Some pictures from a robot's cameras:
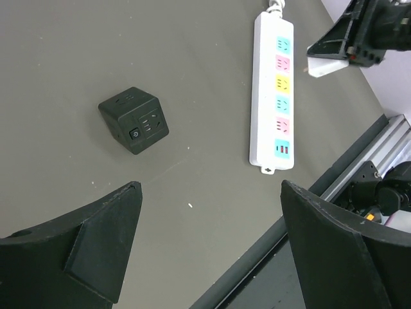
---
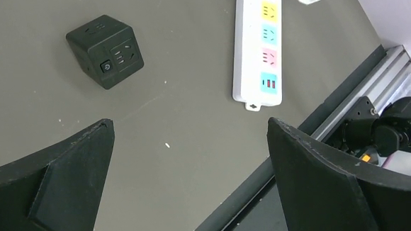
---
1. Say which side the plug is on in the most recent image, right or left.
left
